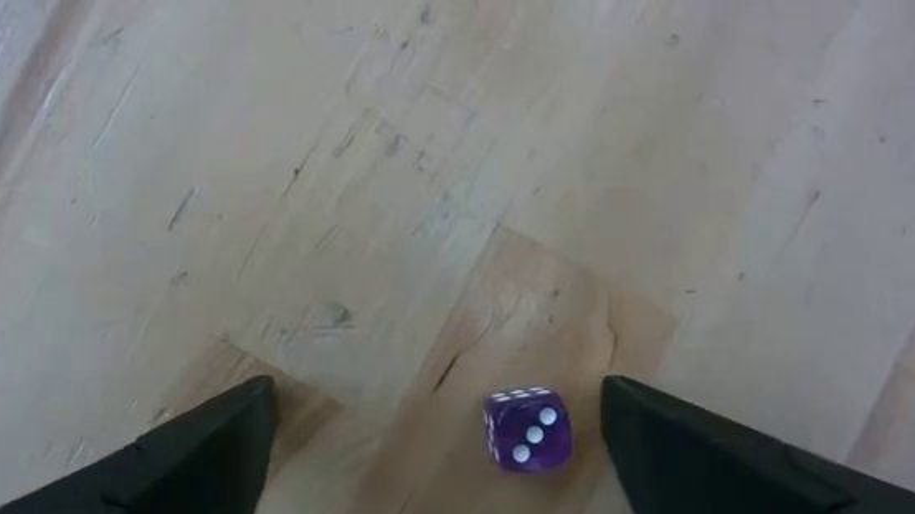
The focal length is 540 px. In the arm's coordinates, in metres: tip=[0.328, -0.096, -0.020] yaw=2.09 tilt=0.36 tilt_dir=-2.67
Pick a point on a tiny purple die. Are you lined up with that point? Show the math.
Tiny purple die: pixel (527, 432)
Where the gripper would land: (442, 395)
Error right in the image: about 0.013 m
Error up in the image: about -0.005 m
Image right, in the arm's axes = (cos(yaw), sin(yaw)) = (cos(2.09), sin(2.09)) = (-0.496, 0.868)
Image up, in the arm's axes = (-sin(yaw), cos(yaw)) = (-0.868, -0.496)
Move = error right * image right + error up * image up = 0.013 * (-0.496, 0.868) + (-0.005) * (-0.868, -0.496) = (-0.002, 0.014) m
Target = tip + move = (0.328, -0.096) + (-0.002, 0.014) = (0.326, -0.082) m
Length of the move = sqrt((-0.002)^2 + 0.014^2) = 0.014 m
Lined up (within 0.02 m)? 0.014 < 0.02, so yes
